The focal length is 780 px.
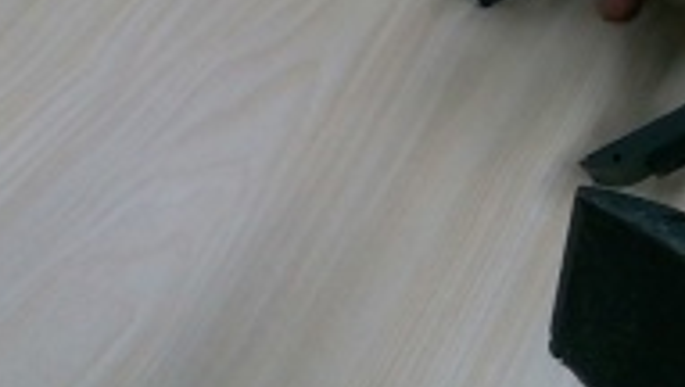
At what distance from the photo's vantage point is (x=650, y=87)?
34.3cm

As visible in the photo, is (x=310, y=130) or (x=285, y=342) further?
(x=310, y=130)

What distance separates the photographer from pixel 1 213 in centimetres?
24.2

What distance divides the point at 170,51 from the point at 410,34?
0.100 meters

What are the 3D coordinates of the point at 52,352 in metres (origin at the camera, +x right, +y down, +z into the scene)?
(-0.087, 0.048, 0.222)

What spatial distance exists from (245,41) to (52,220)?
110 millimetres

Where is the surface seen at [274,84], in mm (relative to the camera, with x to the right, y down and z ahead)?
(-27, -42, 300)

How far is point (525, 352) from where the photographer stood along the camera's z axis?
26.3cm

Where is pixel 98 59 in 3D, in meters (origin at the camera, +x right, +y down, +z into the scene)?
(-0.093, -0.052, 0.287)

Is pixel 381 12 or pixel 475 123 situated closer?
pixel 475 123

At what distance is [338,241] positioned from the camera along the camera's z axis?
26.8 centimetres

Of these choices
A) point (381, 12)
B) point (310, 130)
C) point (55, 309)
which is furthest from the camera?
point (381, 12)

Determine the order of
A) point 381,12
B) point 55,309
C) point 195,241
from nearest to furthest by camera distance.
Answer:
point 55,309, point 195,241, point 381,12

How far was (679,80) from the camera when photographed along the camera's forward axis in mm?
349

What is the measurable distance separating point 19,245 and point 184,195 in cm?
5.8

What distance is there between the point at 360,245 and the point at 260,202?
0.121ft

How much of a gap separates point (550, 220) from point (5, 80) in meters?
0.204

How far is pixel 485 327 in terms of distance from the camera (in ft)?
0.866

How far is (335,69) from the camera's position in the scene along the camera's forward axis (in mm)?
311

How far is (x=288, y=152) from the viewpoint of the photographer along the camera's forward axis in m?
0.284

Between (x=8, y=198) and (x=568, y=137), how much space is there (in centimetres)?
20.9

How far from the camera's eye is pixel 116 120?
0.273 meters
